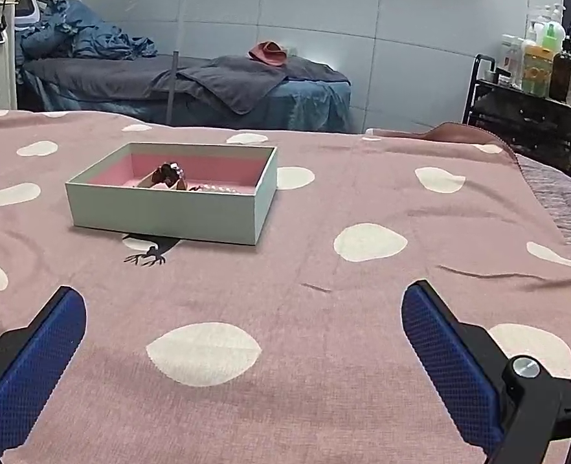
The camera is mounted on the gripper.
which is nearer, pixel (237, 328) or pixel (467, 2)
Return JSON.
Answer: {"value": "pixel (237, 328)"}
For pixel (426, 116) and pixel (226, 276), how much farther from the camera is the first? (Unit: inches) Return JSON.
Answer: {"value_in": 44.5}
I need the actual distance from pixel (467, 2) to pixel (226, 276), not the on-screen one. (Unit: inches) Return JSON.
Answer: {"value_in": 55.7}
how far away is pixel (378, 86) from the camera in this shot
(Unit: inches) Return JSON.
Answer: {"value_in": 59.2}
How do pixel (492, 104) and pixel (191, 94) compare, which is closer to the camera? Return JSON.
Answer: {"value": "pixel (492, 104)"}
